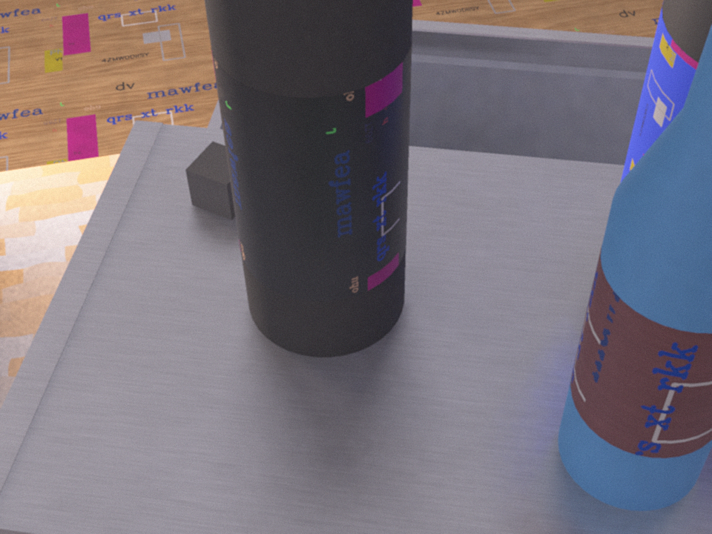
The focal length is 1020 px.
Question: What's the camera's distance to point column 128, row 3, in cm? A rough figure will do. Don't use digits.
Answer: two hundred forty-six centimetres

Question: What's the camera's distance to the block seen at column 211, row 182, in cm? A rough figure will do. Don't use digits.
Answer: fifty-two centimetres

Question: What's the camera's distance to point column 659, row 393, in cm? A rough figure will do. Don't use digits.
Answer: thirty-six centimetres

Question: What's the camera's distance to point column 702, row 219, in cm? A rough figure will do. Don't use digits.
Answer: thirty-one centimetres

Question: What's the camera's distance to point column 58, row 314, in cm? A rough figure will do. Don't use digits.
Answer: forty-nine centimetres

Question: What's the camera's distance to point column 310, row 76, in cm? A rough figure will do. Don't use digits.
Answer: thirty-five centimetres

